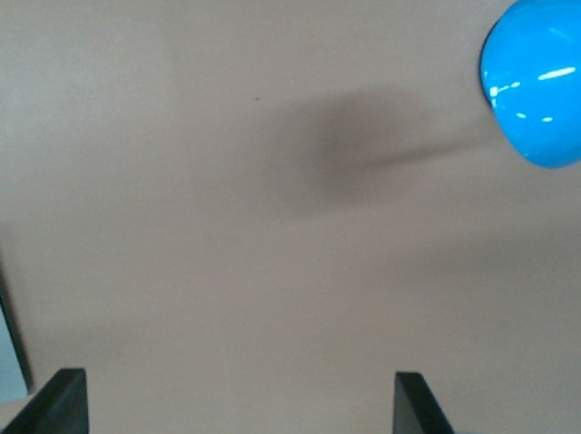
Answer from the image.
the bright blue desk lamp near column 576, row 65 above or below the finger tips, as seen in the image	above
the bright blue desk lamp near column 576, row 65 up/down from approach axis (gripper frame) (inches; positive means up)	4.7
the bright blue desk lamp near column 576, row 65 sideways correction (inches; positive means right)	7.6
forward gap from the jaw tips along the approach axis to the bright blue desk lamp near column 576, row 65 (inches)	6.5
